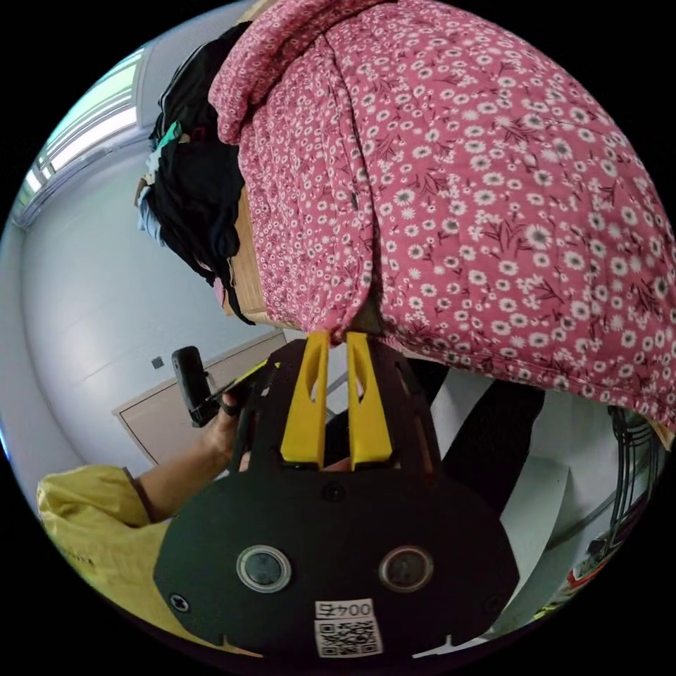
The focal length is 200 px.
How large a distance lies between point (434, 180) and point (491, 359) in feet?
0.404

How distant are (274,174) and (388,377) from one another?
0.280 m

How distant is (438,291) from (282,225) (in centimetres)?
21.5

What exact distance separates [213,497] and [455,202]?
164 millimetres

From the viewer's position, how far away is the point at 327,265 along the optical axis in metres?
0.183

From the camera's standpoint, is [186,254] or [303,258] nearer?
[303,258]

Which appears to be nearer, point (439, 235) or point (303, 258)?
point (439, 235)

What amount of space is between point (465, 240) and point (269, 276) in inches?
11.29

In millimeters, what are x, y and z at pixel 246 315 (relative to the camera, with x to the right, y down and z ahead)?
(-351, -105, 695)

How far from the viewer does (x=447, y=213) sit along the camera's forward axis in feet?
0.292

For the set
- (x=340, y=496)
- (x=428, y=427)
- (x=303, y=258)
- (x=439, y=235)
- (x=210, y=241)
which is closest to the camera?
(x=340, y=496)

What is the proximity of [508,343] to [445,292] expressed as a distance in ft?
0.176

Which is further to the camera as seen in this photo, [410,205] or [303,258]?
[303,258]

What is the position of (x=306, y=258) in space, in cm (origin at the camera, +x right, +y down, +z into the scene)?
(-3.7, -9.4, 20.6)

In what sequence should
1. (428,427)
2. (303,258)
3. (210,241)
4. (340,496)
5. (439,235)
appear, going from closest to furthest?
(340,496) → (428,427) → (439,235) → (303,258) → (210,241)

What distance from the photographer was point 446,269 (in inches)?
4.22

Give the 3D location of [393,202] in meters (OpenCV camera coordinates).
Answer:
(0.036, -0.093, 0.109)

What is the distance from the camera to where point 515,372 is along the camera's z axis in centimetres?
10.7

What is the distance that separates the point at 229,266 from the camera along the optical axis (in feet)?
2.116

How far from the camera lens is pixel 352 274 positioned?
0.154 m

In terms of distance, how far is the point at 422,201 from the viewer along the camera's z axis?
95 millimetres

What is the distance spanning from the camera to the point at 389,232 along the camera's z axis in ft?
0.400

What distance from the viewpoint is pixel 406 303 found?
0.457ft
